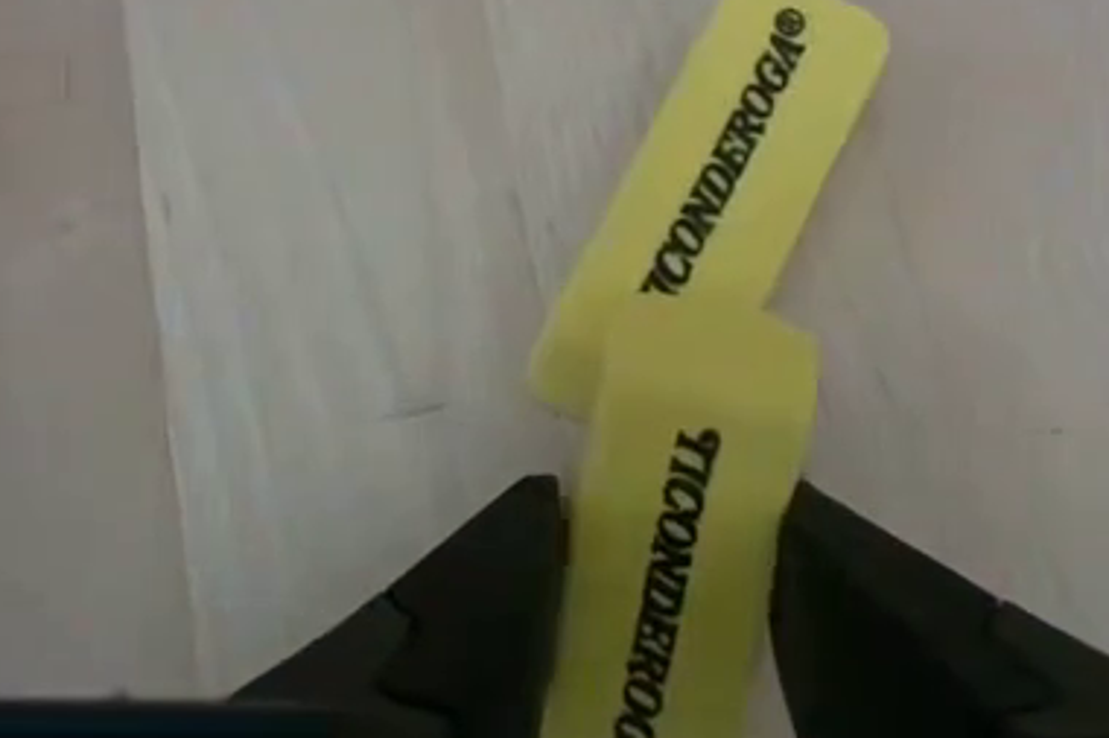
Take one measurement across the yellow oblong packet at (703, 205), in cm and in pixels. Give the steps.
Actual size ≈ 2.0 cm
Edge pixels: (631, 167), (788, 251)
Apparent size = √((788 − 631)² + (251 − 167)²) = 178 px
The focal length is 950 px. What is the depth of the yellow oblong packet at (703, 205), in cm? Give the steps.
Distance from the camera = focal length × actual size / apparent size = 950 × 2.0 / 178 = 10.7 cm
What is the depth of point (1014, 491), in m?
0.11
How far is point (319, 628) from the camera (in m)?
0.11
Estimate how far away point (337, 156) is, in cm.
12.0
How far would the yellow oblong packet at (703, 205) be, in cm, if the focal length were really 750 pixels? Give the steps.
Distance from the camera = focal length × actual size / apparent size = 750 × 2.0 / 178 = 8.4 cm
